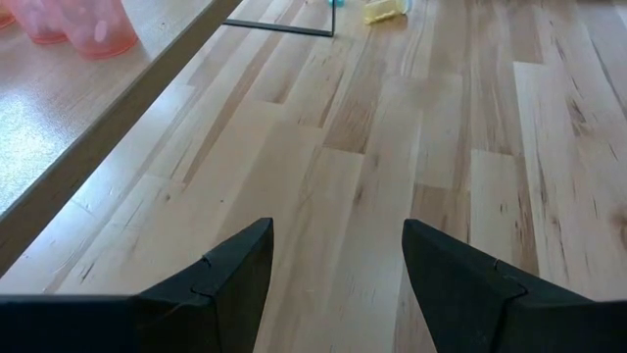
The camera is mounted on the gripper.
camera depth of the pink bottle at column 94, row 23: 11.4 cm
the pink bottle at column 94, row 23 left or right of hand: Left
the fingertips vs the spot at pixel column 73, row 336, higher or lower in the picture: Higher
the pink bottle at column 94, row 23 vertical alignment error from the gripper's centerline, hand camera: Up 7.0 cm
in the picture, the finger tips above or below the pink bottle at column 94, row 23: Below
